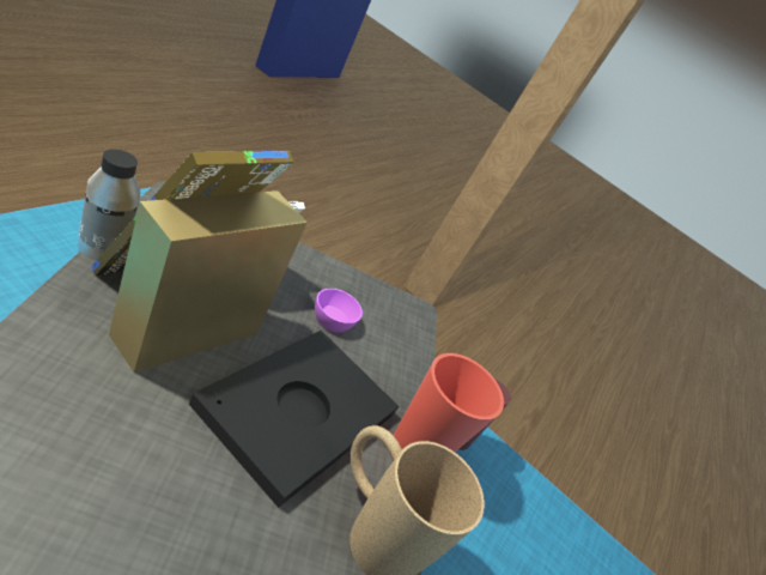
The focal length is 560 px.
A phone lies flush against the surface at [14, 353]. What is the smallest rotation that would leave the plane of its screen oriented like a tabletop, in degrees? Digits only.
0
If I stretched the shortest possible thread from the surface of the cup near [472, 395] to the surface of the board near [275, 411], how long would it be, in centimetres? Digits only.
1.4
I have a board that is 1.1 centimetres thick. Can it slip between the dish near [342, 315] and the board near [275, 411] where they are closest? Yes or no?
yes
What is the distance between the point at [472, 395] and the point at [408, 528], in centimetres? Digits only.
17.5
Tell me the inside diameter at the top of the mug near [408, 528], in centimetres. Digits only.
7.1
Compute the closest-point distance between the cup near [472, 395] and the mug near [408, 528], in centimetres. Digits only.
3.7
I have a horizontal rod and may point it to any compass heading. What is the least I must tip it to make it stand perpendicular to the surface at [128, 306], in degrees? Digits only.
0
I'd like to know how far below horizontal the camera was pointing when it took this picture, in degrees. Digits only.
33
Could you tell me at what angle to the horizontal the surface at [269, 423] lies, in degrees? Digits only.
0
